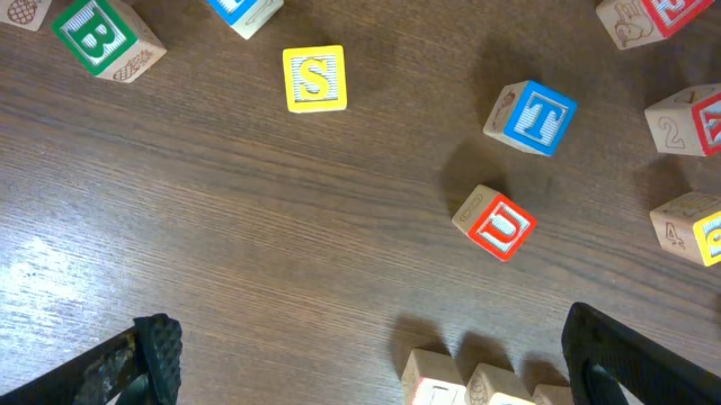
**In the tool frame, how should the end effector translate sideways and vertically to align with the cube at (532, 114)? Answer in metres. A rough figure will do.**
0.09 metres right, 0.03 metres up.

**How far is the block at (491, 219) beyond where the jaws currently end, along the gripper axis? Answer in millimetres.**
107 millimetres.

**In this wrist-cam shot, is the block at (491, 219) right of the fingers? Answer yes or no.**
Yes.

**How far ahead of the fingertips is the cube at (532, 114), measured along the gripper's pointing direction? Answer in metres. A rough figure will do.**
0.12 metres.

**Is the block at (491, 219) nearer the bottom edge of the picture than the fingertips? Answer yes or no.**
No.

